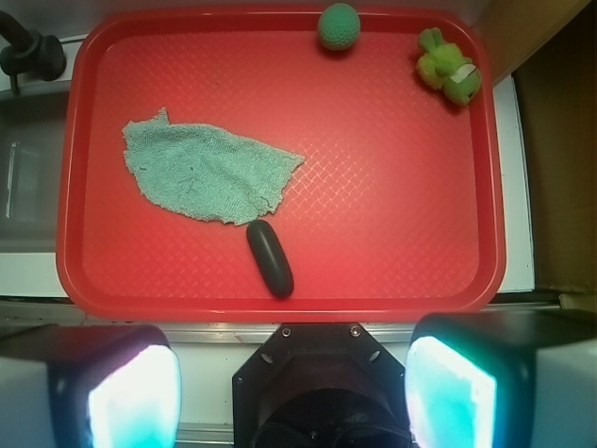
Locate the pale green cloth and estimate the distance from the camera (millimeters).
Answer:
[204, 173], 288 millimeters

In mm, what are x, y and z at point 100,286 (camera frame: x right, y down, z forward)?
(-186, 58, 276)

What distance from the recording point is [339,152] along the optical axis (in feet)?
0.972

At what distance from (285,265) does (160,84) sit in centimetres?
21.6

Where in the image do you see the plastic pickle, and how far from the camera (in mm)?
[271,259], 267 mm

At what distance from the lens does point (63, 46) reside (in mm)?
303

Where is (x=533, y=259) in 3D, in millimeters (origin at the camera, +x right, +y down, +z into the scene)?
(230, 35, 299)

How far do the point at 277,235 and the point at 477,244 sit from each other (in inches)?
7.40

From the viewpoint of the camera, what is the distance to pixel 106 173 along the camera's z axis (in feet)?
0.939

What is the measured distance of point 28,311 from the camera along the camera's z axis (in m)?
0.275

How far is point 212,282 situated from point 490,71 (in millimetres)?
336

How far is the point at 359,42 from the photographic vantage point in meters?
0.309

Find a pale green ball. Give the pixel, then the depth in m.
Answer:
(339, 27), 0.287 m

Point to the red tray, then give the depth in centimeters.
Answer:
(89, 282), 27.4 centimeters

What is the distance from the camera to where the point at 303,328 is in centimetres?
27.1

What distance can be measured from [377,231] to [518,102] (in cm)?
20.4

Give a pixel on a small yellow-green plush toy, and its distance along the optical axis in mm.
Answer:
[448,67], 288 mm

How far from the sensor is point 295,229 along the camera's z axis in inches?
11.30

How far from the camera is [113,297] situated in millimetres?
273
